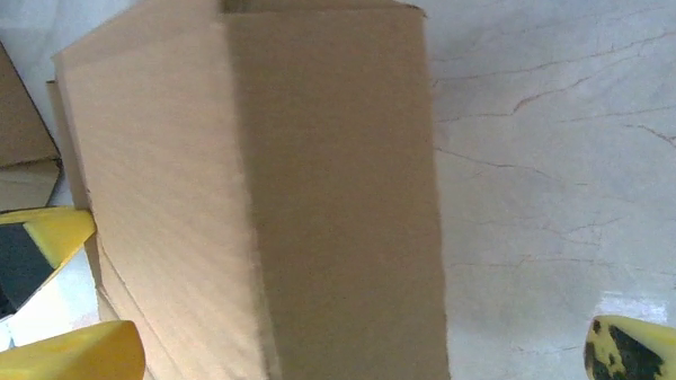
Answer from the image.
Hit the cardboard at x=28, y=153 sideways toward the farthest side edge of the frame. Which way is that, left or right? Return JSON.
=> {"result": "right"}
Does a rightward nudge carry the cardboard at x=28, y=153 toward the centre or away from the centre of the image? Return JSON.
=> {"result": "toward the centre"}
